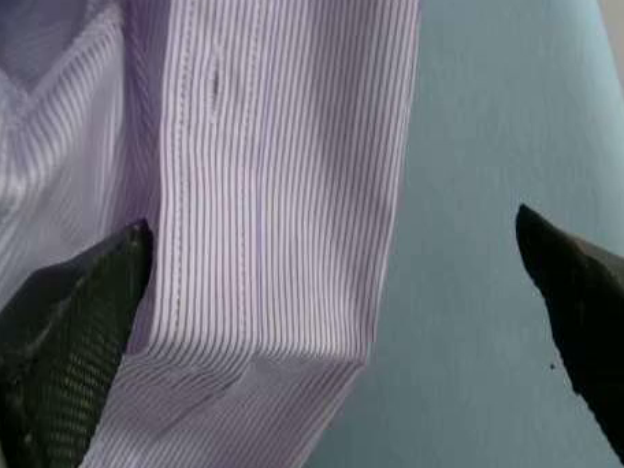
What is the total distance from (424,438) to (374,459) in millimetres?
55

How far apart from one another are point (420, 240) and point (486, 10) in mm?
177

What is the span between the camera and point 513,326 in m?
0.409

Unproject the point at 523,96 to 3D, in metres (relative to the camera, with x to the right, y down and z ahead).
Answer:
(0.197, -0.096, 0.419)

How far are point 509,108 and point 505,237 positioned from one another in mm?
90

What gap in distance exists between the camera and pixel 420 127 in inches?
17.46

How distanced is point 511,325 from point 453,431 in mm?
93

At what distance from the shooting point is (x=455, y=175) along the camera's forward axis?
43.2 centimetres

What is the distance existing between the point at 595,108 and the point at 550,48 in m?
0.058

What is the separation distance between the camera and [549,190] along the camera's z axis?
406mm

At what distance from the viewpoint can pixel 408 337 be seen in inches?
17.49

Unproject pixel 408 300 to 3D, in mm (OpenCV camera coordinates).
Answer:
(96, 50, 445)

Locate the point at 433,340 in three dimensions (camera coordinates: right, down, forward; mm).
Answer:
(117, 77, 435)

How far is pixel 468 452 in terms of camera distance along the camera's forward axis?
0.418 meters

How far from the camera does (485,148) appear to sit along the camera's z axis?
0.424 metres

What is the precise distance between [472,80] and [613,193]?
146 mm

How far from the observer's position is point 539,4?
0.423m

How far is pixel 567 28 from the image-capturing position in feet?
1.382
